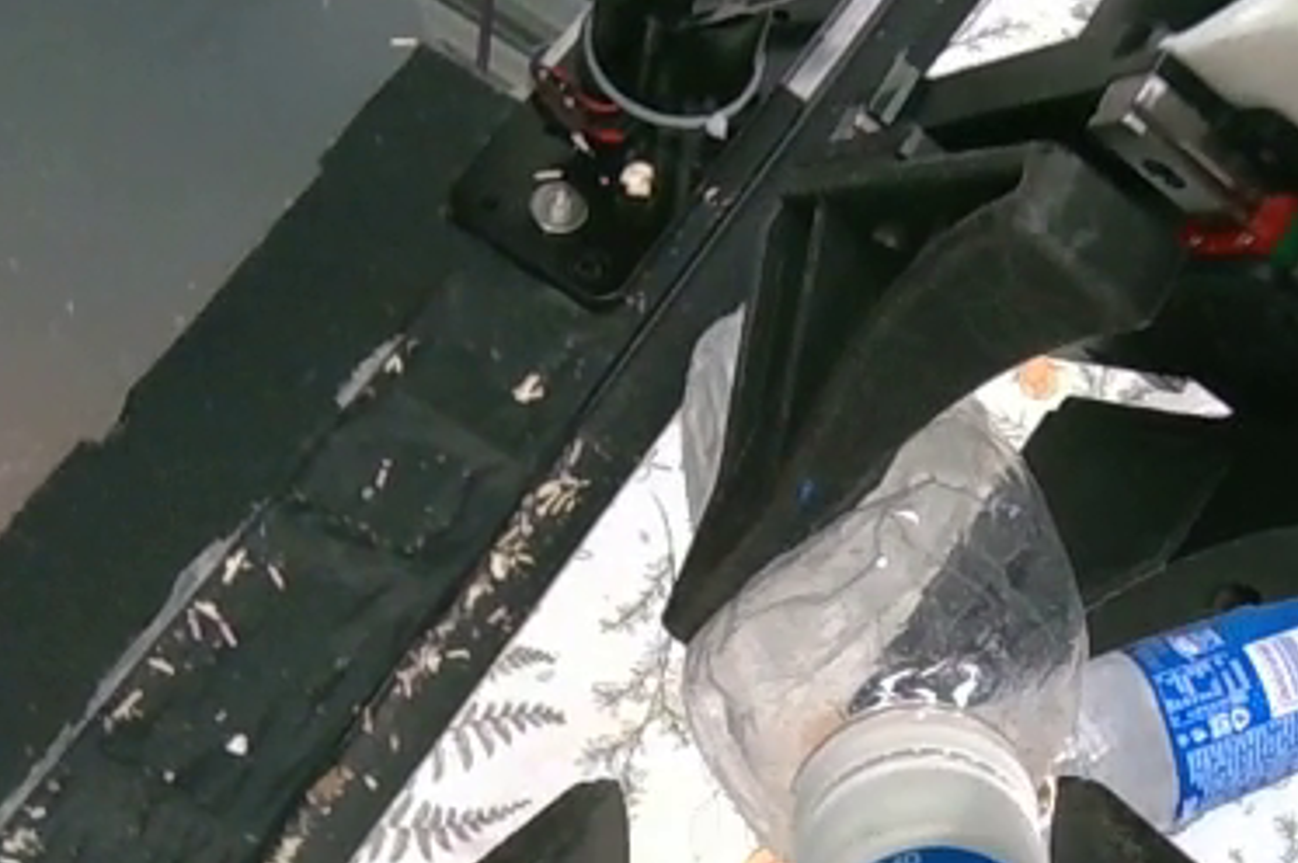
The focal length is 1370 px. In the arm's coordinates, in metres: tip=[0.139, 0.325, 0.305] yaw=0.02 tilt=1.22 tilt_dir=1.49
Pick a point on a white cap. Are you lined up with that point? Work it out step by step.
White cap: at (916, 840)
Where the gripper would land if lowered straight down: (818, 831)
Offset right in the picture ≈ 0.010 m
Offset up in the picture ≈ -0.001 m
Picture right, in the arm's axes = (cos(yaw), sin(yaw)) = (cos(0.02), sin(0.02)) = (1.000, 0.020)
Picture up, in the arm's axes = (-sin(yaw), cos(yaw)) = (-0.020, 1.000)
Move = offset right * picture right + offset up * picture up = 0.010 * (1.000, 0.020) + (-0.001) * (-0.020, 1.000) = (0.010, -0.001) m
Goal = tip + move = (0.139, 0.325) + (0.010, -0.001) = (0.149, 0.324) m
Distance to move = sqrt(0.010^2 + (-0.001)^2) = 0.010 m
Lined up (within 0.02 m)? 0.010 < 0.02, so yes
